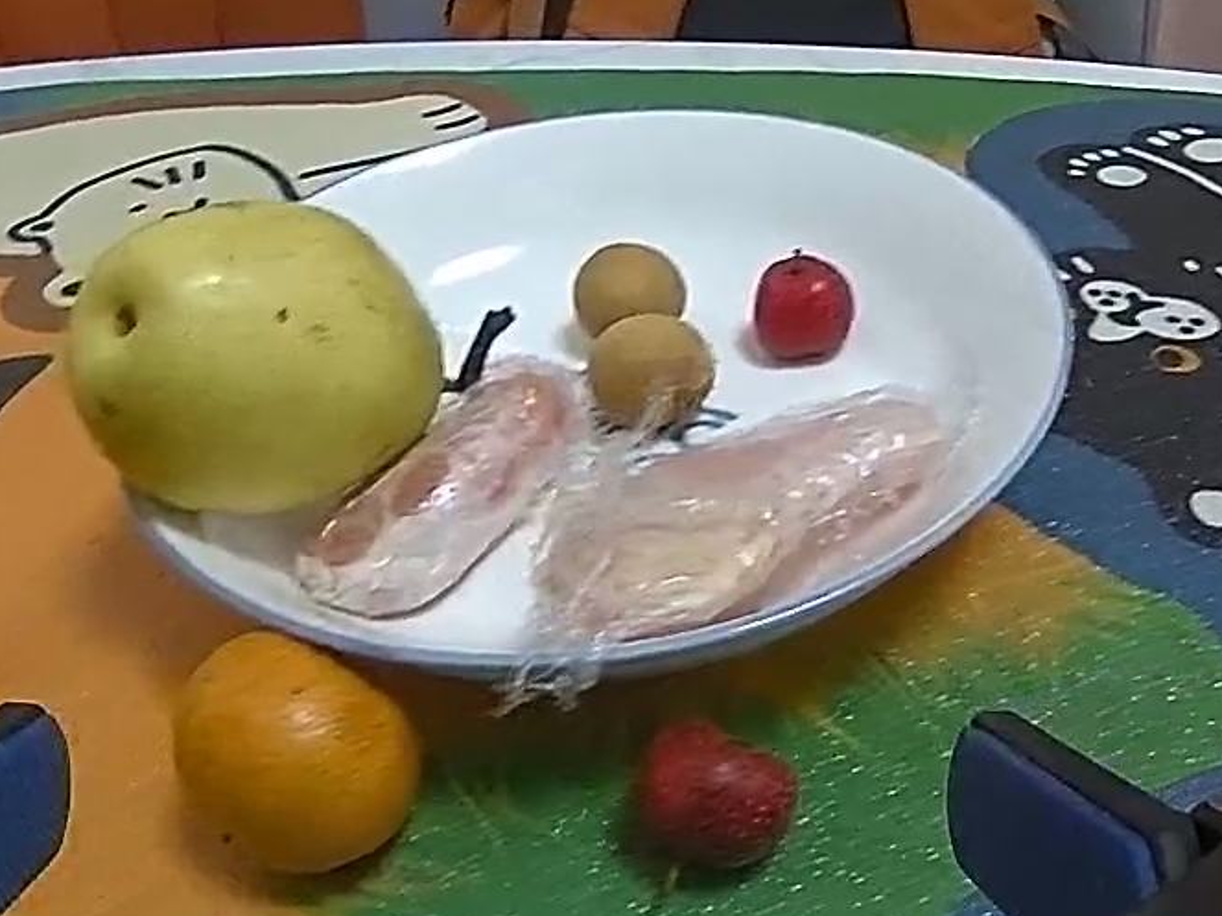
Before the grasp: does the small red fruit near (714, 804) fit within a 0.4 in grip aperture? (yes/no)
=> no
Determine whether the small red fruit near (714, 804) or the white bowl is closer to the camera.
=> the small red fruit
